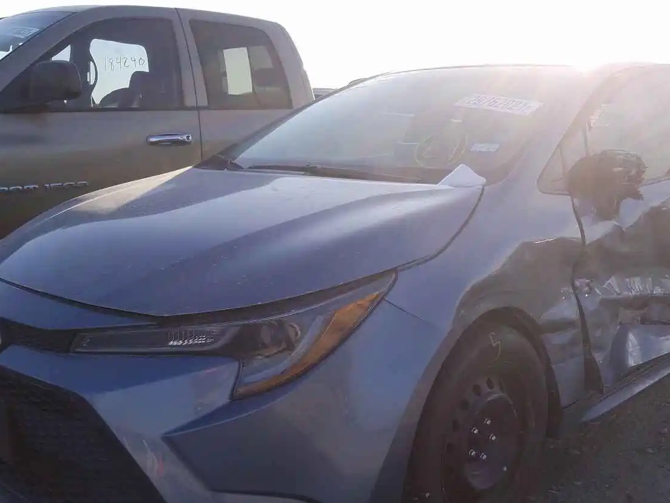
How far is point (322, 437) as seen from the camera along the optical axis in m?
1.74

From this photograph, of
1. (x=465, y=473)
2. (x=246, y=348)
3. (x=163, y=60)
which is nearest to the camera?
(x=246, y=348)

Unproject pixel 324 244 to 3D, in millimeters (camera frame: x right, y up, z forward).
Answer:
(-26, 16, 1956)

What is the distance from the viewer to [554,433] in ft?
7.98

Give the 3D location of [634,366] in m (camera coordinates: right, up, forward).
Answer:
(1.10, -0.42, 2.70)

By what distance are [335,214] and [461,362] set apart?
21.6 inches

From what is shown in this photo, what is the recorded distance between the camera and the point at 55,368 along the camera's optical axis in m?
1.81

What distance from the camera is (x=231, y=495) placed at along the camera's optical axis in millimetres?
1720

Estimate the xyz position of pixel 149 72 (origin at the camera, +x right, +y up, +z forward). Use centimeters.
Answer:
(-105, 102, 445)

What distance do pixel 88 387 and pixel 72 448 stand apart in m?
0.20

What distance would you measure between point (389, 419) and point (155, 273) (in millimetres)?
683

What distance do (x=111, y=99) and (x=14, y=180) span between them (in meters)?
0.74

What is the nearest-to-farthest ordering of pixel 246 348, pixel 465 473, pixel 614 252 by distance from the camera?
pixel 246 348 < pixel 465 473 < pixel 614 252

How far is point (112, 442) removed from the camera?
1727mm

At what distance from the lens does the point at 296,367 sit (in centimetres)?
174

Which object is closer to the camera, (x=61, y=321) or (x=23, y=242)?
(x=61, y=321)

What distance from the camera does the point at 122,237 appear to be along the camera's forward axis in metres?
2.16

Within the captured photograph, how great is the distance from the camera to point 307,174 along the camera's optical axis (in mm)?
2744

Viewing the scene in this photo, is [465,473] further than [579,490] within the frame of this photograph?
No

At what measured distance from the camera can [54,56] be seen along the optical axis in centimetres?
405

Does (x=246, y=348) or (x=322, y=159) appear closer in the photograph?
(x=246, y=348)

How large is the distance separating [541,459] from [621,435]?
0.48 meters

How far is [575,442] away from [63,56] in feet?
10.5
